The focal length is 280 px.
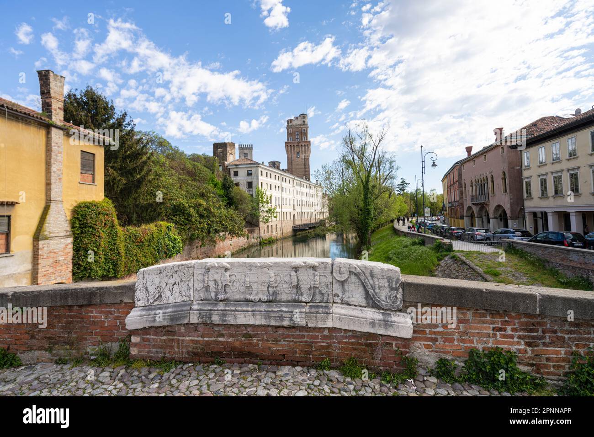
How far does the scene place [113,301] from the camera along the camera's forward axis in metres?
3.94

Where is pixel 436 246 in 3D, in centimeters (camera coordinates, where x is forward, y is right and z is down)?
(1783, 881, 174)

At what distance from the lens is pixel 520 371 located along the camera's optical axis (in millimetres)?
3152

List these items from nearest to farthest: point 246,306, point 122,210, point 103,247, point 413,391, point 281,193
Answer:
1. point 413,391
2. point 246,306
3. point 103,247
4. point 122,210
5. point 281,193

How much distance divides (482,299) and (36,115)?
16.6m

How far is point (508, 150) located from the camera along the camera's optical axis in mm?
28328

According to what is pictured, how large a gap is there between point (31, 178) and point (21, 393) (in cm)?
1215

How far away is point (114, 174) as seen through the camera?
21.4 metres

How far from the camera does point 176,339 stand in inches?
149

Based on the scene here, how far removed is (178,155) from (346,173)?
25932mm

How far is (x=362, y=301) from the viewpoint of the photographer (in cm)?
354

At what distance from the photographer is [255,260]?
3.89m

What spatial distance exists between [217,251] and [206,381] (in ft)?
90.6

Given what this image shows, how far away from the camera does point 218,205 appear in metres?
28.8

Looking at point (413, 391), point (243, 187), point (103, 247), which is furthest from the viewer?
point (243, 187)

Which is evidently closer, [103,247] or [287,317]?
[287,317]

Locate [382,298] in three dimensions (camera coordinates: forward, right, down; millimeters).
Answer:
(3465, 1050, 983)

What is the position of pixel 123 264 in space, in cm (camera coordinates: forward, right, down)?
(1566, -961, 257)

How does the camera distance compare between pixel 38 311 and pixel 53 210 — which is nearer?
pixel 38 311

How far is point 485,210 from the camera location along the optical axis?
34.9 meters

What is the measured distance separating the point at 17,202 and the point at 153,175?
13.4 metres

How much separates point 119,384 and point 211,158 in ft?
166
